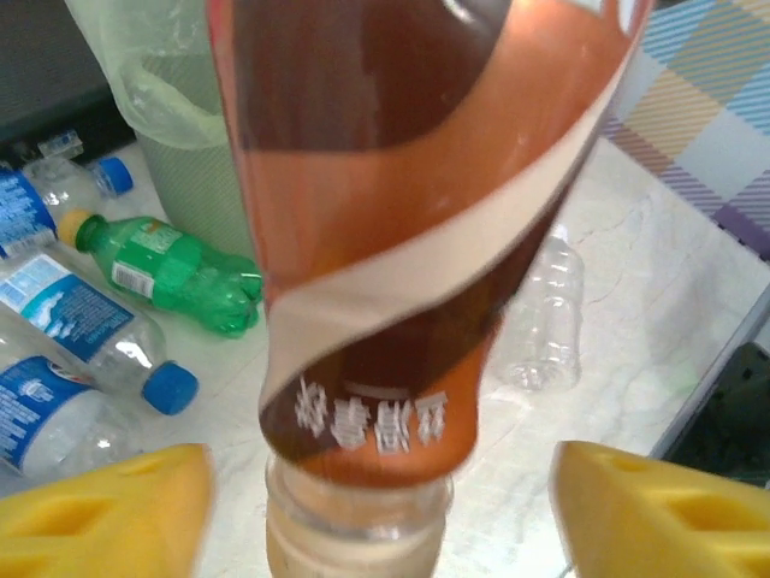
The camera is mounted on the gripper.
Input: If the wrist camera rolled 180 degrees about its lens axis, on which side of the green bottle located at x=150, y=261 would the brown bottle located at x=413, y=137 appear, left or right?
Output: Left.
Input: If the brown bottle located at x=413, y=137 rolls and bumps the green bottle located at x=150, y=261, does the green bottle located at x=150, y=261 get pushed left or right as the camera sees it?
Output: Left.
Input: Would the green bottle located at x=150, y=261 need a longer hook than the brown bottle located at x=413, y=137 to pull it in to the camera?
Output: Yes.
